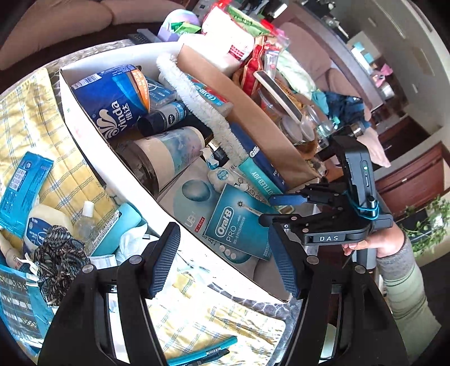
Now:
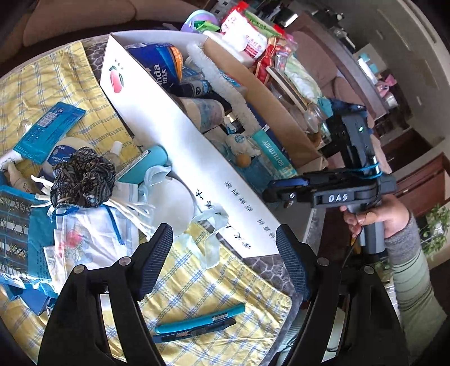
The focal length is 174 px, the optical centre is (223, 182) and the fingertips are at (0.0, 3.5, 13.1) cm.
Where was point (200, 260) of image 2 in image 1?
[189, 306]
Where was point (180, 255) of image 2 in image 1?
[170, 305]
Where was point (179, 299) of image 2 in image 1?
[173, 341]
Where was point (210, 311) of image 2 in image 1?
[204, 346]
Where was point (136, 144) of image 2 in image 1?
[109, 195]
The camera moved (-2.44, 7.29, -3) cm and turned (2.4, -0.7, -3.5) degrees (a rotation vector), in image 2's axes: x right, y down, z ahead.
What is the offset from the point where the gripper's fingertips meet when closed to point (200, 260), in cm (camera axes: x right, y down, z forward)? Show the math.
In image 1: (189, 306)
Lens distortion: too large to triangulate
Estimated depth ~ 20.9 cm
Right of the camera ~ -3.0 cm
Down from the camera ~ 10.1 cm
From the fingertips = (right, down, depth) - fingertips = (-3.0, 10.1, 20.9) - (0.0, 3.5, 13.1) = (-3.0, 6.6, 7.8) cm
Between the fingers? no
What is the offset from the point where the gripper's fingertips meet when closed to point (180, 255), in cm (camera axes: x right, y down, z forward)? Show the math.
In image 1: (170, 305)
Lens distortion: too large to triangulate
Estimated depth ~ 20.6 cm
Right of the camera ~ -5.5 cm
Down from the camera ~ 9.4 cm
From the fingertips = (right, down, depth) - fingertips = (-5.5, 9.4, 20.6) - (0.0, 3.5, 13.1) = (-5.5, 5.9, 7.5) cm
Between the fingers? no
